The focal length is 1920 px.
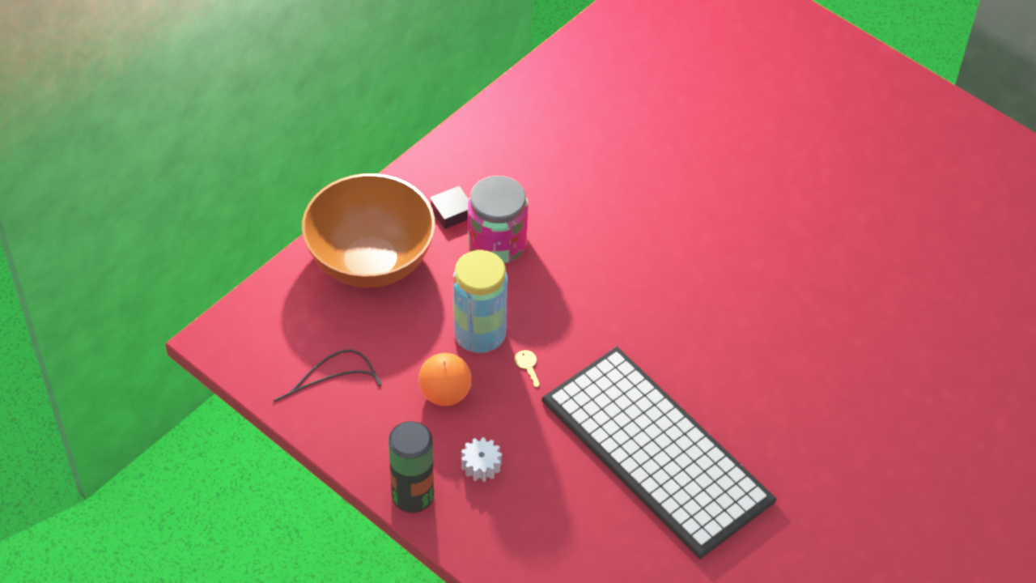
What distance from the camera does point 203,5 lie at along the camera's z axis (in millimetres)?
2750

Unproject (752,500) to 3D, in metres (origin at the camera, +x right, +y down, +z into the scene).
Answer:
(0.291, 0.260, 2.393)

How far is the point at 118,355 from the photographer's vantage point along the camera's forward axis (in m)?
3.089

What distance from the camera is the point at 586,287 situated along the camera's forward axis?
2612 millimetres

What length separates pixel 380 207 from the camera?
2653 millimetres

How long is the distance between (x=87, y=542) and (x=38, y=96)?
0.928 metres

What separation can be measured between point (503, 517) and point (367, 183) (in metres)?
0.529

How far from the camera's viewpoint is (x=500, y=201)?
2.570 meters

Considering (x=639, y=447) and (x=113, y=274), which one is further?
(x=113, y=274)

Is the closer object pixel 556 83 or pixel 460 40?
pixel 556 83

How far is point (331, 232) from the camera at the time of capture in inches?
103.76

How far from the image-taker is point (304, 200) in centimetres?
326.6

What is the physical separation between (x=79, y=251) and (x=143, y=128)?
0.212 m

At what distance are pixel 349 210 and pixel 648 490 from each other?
0.590 meters

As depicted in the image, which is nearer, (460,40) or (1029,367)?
(1029,367)

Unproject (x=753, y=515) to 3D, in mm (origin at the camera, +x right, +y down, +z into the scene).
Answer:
(292, 277, 2385)

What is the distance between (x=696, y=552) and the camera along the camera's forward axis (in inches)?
92.68

